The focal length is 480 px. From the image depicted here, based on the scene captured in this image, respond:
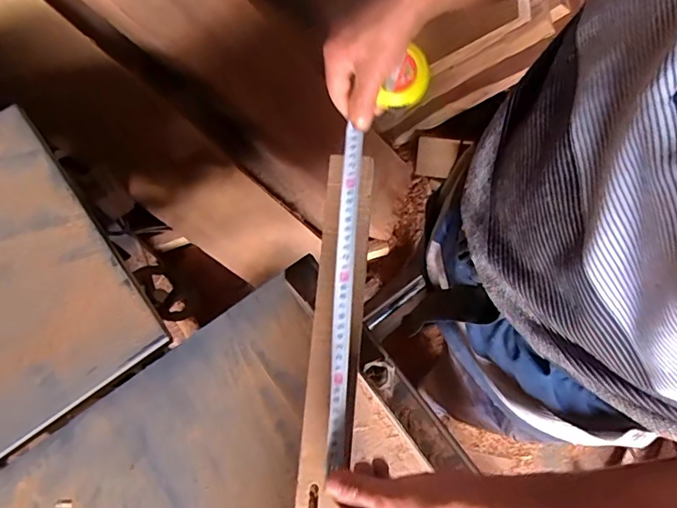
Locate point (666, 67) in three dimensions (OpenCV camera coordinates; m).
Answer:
(0.148, -0.084, 0.217)

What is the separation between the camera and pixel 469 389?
56.5 cm

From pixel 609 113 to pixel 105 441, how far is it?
0.569 m

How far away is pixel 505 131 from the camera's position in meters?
0.353

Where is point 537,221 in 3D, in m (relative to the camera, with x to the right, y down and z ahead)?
(0.126, -0.020, 0.306)

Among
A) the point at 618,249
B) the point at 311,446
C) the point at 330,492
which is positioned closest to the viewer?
the point at 618,249

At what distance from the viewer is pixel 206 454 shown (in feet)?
1.779

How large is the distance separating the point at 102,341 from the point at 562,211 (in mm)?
518

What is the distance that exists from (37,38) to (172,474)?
782 mm

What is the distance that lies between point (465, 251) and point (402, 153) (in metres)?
0.984

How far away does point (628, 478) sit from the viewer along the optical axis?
1.184 ft

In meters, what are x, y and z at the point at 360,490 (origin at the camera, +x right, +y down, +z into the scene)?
(0.019, 0.202, 0.415)

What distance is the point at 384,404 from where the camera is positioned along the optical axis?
54.2 centimetres

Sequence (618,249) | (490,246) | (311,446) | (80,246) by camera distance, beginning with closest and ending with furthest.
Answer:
1. (618,249)
2. (490,246)
3. (311,446)
4. (80,246)

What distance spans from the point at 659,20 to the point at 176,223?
108.5 cm

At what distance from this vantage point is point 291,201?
4.007 ft

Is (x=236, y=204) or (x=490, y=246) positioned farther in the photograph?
(x=236, y=204)

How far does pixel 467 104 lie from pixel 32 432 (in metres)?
1.087

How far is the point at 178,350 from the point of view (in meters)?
0.571

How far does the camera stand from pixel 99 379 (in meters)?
0.563

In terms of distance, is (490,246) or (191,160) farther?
(191,160)

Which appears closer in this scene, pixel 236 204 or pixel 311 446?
pixel 311 446

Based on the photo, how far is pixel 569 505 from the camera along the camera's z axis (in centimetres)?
35.6
